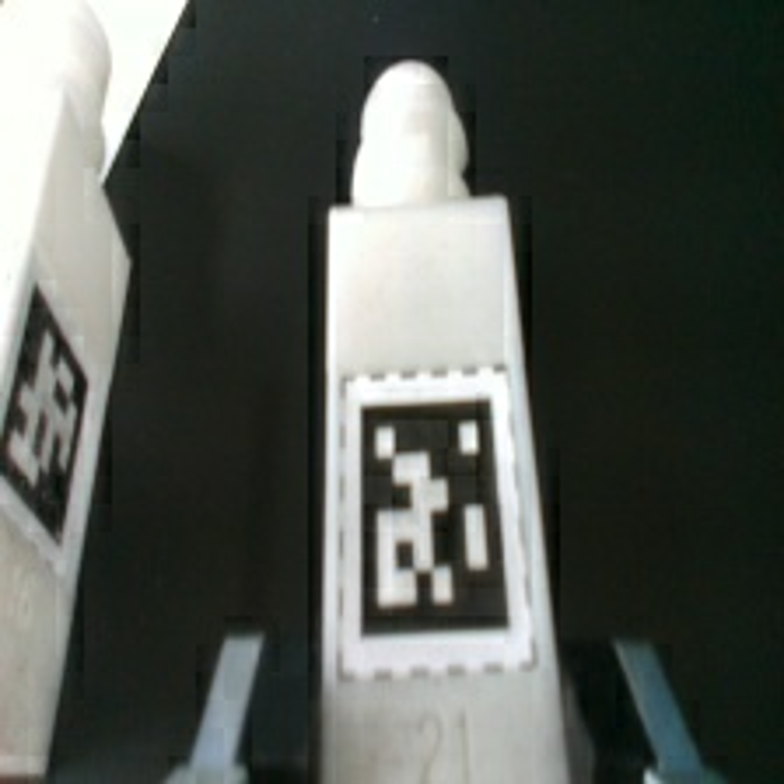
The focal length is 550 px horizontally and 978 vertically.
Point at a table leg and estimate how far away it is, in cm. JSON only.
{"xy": [428, 351], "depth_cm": 8.5}
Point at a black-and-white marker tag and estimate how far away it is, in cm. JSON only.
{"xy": [428, 519], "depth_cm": 7.7}
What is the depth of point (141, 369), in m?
0.115
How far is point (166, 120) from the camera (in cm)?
13.6
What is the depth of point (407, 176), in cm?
10.0
